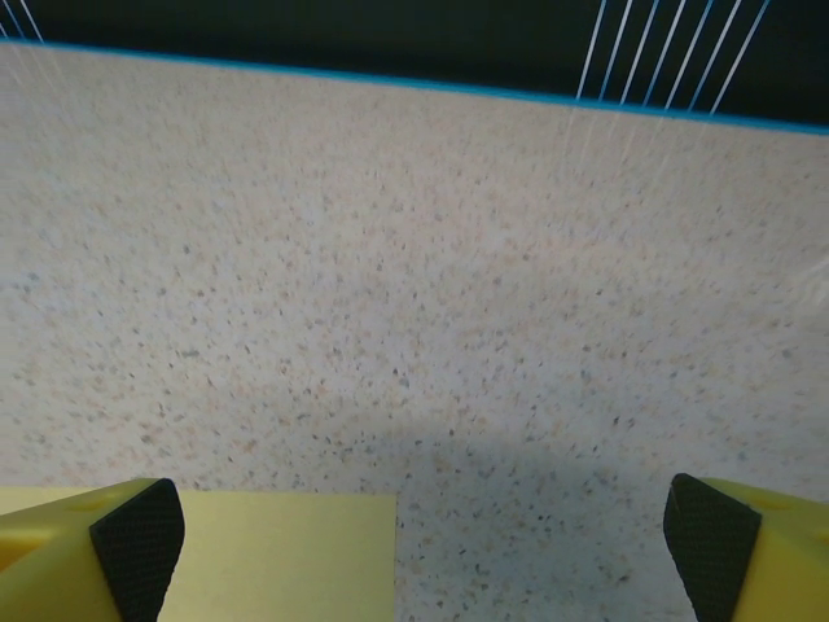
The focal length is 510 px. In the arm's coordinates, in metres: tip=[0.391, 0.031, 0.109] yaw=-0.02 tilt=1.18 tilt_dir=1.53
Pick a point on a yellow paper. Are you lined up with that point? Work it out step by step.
Yellow paper: pixel (266, 556)
Where the gripper would land if lowered vertically: (411, 620)
Error right in the image ≈ -0.053 m
Error up in the image ≈ 0.020 m
Image right, in the arm's axes = (cos(yaw), sin(yaw)) = (cos(-0.02), sin(-0.02)) = (1.000, -0.020)
Image up, in the arm's axes = (-sin(yaw), cos(yaw)) = (0.020, 1.000)
Move = error right · image right + error up · image up = -0.053 · (1.000, -0.020) + 0.020 · (0.020, 1.000) = (-0.053, 0.021) m
Target = tip + move = (0.391, 0.031) + (-0.053, 0.021) = (0.338, 0.052) m
Distance to move = √((-0.053)² + 0.021²) = 0.057 m
Lined up (within 0.02 m)? 0.057 ≥ 0.02, so no
